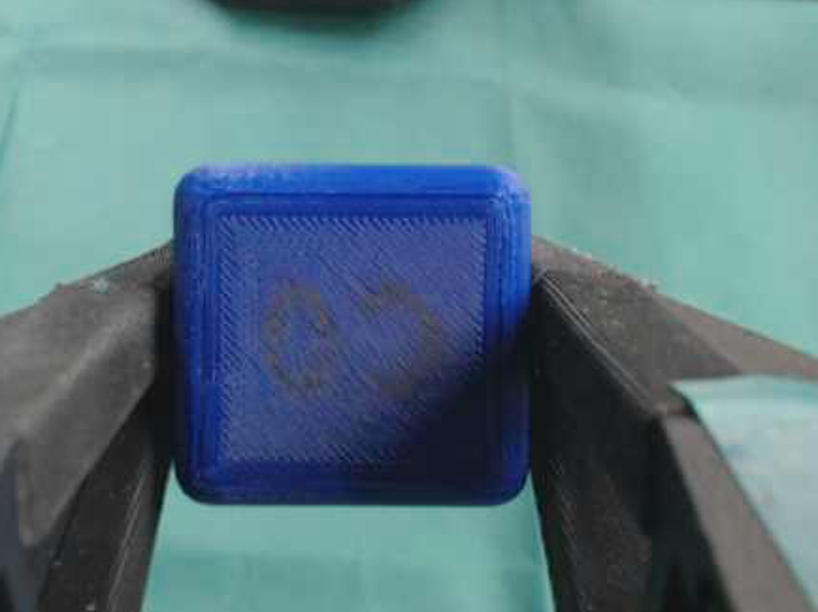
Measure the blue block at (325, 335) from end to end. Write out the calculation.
Physical span ≈ 3.7 cm
Edge pixels: (178, 335), (517, 335)
Span in pixels = 517 − 178 = 339 px
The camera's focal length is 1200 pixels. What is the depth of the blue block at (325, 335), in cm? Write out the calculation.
Depth = focal length × physical span ÷ span in pixels = 1200 × 3.7 ÷ 339 = 13.1 cm
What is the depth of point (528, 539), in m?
0.438
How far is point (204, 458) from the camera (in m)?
0.134
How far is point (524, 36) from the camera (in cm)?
61.6
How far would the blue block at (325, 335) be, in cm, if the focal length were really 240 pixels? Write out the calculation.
Depth = focal length × physical span ÷ span in pixels = 240 × 3.7 ÷ 339 = 2.6 cm
